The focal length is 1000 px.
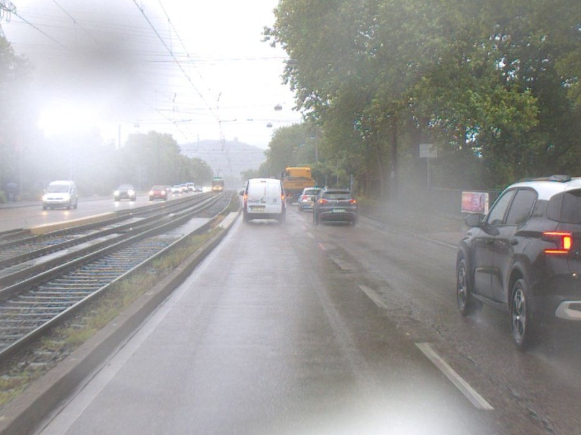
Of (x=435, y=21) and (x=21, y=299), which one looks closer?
(x=21, y=299)

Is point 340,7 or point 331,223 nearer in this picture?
point 331,223

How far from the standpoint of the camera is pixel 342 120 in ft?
239

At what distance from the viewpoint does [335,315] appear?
1186 centimetres

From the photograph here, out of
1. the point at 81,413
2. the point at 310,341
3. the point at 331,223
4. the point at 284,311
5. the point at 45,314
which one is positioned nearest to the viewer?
the point at 81,413

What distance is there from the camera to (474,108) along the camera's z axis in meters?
51.9

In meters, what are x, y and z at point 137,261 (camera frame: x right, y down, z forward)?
(-3.40, 0.93, 22.30)

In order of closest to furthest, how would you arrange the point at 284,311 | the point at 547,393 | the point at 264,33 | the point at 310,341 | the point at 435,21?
the point at 547,393
the point at 310,341
the point at 284,311
the point at 435,21
the point at 264,33

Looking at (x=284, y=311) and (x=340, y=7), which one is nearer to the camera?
(x=284, y=311)

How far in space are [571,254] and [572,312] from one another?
1.55 feet

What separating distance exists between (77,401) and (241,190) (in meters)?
35.4

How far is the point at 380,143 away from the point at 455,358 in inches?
2542

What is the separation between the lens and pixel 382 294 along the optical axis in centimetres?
1427

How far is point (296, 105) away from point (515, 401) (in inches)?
2273

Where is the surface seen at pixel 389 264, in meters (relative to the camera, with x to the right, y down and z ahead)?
(1.93, 0.87, 19.47)

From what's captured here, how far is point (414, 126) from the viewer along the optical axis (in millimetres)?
61176

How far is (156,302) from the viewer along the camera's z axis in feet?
41.0

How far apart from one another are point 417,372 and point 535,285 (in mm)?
1553

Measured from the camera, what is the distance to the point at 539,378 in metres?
8.09

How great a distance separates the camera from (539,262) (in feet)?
28.4

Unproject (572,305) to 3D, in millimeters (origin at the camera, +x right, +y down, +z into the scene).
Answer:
(2390, 713, 8478)

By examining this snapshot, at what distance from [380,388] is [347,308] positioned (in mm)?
4890

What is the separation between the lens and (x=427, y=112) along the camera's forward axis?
5979cm
